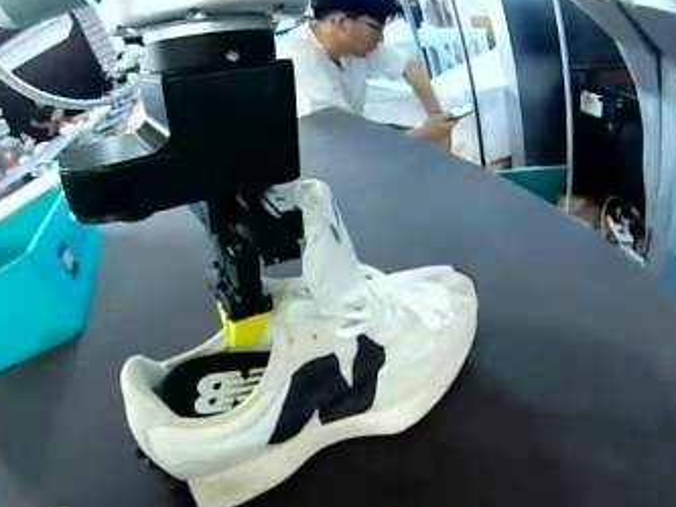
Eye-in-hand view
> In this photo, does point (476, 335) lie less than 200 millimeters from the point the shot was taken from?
No.
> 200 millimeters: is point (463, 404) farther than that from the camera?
Yes.
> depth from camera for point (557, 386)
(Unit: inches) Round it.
Around 12 inches.
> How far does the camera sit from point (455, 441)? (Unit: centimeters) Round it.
Around 28 centimeters.
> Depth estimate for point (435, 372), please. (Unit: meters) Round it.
Around 0.30 meters.
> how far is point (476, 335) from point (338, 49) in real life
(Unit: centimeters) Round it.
Around 109 centimeters.
